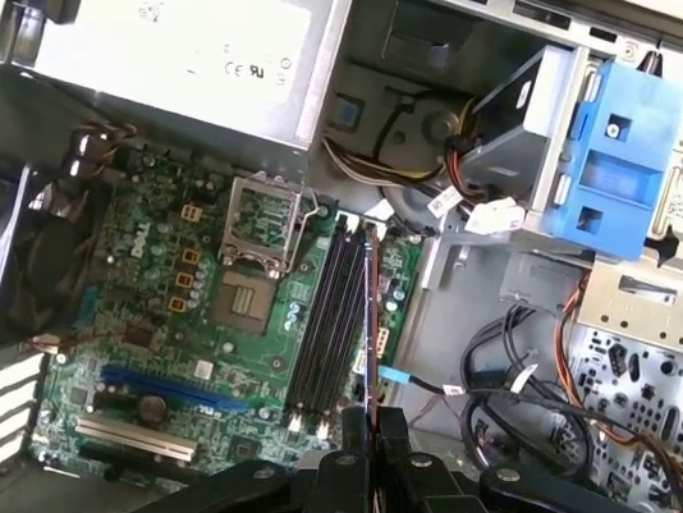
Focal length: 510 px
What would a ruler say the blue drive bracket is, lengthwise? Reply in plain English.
At its longest, the blue drive bracket measures roughly 3.2 inches.

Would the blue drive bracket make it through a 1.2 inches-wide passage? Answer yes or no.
No.

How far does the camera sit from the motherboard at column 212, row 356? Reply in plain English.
The distance from the camera to the motherboard at column 212, row 356 is 14.9 inches.

